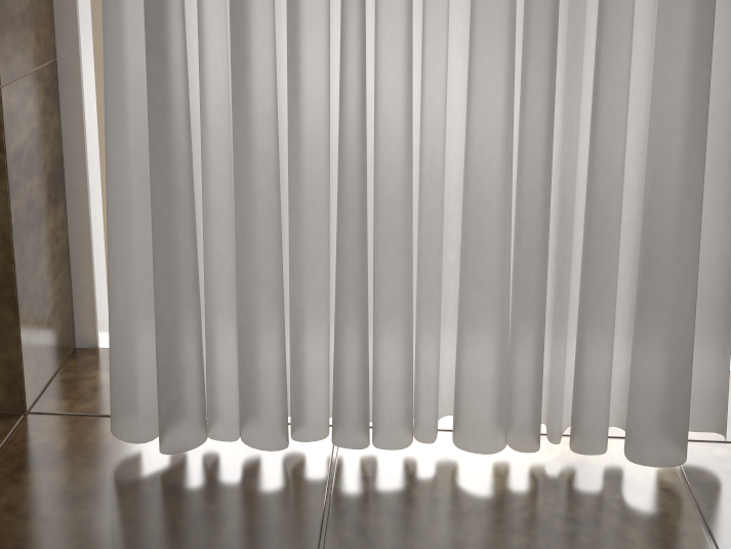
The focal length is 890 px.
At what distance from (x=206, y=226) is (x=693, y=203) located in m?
0.44

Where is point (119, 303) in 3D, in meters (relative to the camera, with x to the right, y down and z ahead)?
(-0.23, 0.03, 0.86)

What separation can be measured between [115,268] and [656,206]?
50 cm

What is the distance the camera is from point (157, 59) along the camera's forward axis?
29.8 inches

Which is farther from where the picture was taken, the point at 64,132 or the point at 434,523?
the point at 64,132

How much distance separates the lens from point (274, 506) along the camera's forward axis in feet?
2.87

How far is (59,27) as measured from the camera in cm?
96

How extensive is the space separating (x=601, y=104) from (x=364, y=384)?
1.12ft

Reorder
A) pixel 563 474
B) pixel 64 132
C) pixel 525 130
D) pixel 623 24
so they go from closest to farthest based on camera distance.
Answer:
pixel 623 24 < pixel 525 130 < pixel 563 474 < pixel 64 132

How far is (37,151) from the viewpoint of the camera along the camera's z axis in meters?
0.95

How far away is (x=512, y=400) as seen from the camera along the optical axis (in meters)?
0.90

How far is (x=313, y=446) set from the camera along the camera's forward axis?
95cm

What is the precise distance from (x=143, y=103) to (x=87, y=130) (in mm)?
254

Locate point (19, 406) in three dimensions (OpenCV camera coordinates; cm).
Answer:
(-37, 13, 100)

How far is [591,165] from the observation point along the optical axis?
80cm

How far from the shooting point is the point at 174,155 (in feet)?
2.60

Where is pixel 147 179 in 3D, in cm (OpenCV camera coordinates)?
(-20, -9, 82)

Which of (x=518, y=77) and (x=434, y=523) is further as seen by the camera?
(x=434, y=523)

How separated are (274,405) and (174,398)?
94mm

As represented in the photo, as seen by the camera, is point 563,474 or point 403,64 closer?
point 403,64

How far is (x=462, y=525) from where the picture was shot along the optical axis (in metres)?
0.85

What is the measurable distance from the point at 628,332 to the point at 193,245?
0.43 meters

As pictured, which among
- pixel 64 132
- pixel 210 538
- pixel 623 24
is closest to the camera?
pixel 623 24
